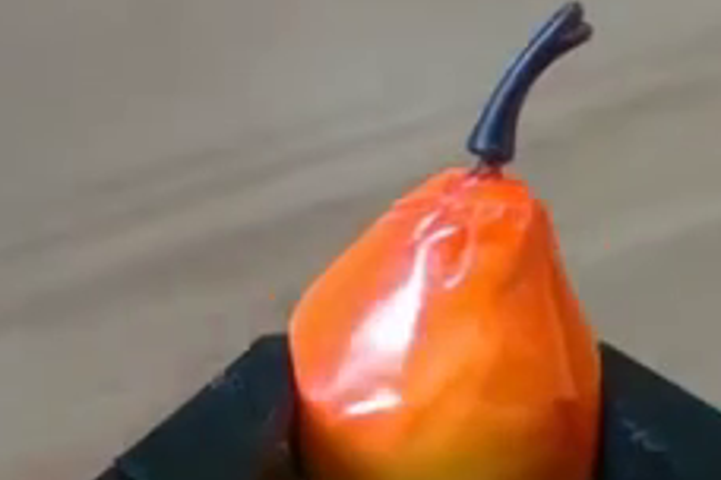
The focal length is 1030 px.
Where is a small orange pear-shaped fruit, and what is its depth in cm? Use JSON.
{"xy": [450, 377], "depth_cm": 8.3}
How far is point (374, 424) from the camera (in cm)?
8.4
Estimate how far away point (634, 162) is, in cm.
20.9
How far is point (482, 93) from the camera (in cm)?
19.5
